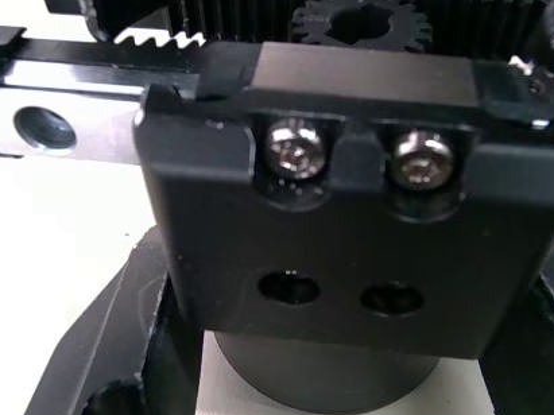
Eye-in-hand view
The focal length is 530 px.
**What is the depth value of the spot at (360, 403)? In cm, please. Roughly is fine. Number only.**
9

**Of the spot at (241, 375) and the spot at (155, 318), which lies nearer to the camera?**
spot at (155, 318)

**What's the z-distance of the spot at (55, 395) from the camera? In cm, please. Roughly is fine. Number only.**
6

